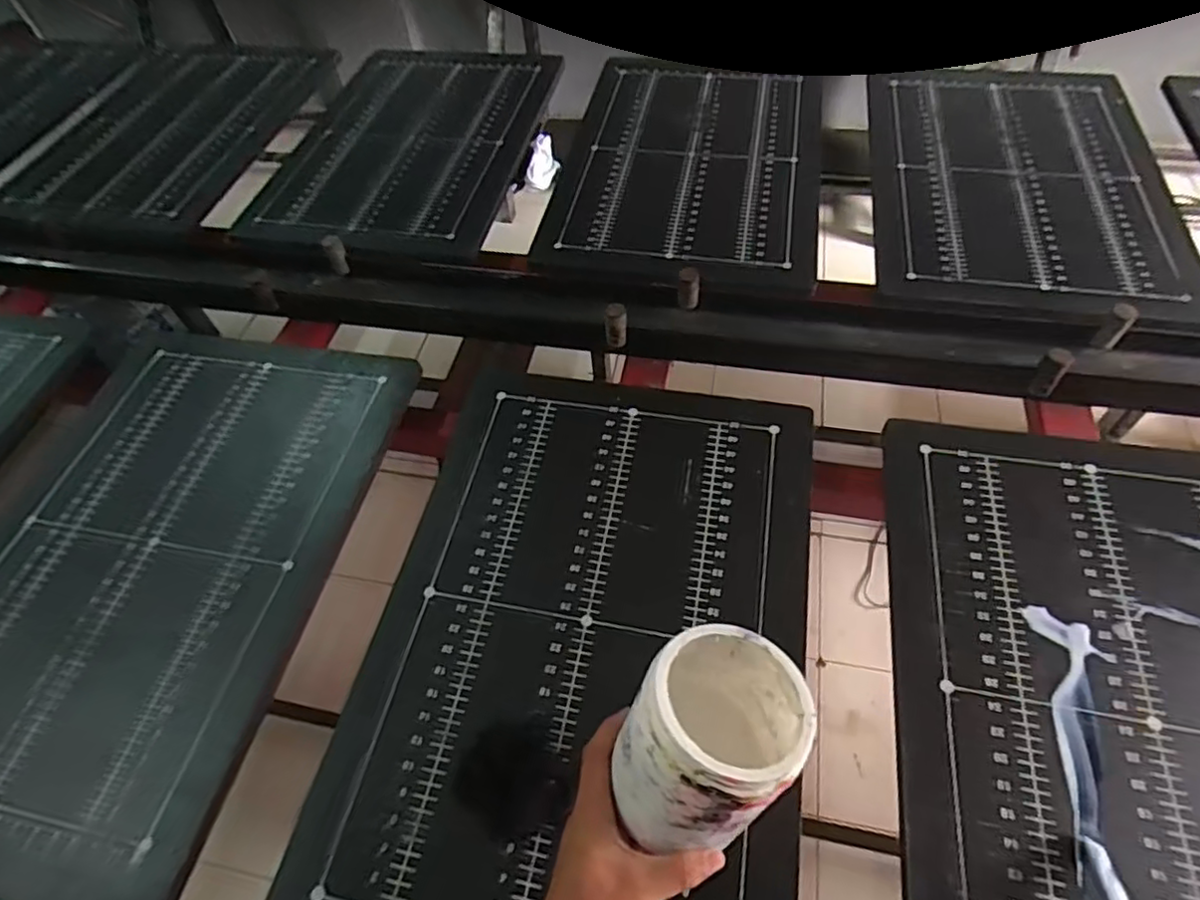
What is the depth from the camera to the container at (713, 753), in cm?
42.0
